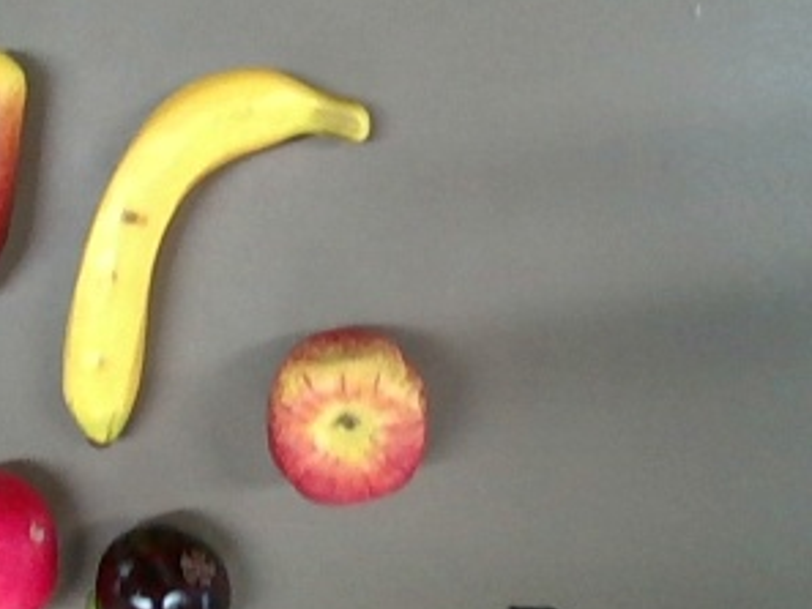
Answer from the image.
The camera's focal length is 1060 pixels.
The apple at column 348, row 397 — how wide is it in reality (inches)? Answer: 2.5 inches
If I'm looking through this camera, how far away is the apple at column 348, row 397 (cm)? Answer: 42.8 centimeters
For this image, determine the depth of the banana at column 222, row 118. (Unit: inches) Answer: 17.9 inches
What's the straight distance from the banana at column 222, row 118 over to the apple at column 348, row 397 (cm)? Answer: 13.0 centimeters
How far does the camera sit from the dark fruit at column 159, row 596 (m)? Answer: 0.451 meters
